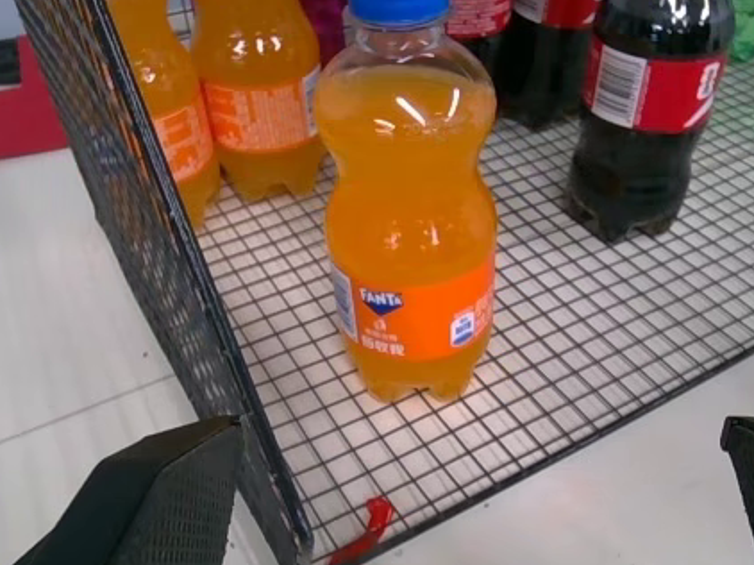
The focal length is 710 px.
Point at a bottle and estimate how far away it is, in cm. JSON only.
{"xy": [663, 27], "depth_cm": 29.0}
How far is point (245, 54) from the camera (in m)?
0.325
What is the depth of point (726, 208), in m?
0.392
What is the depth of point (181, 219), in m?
0.155
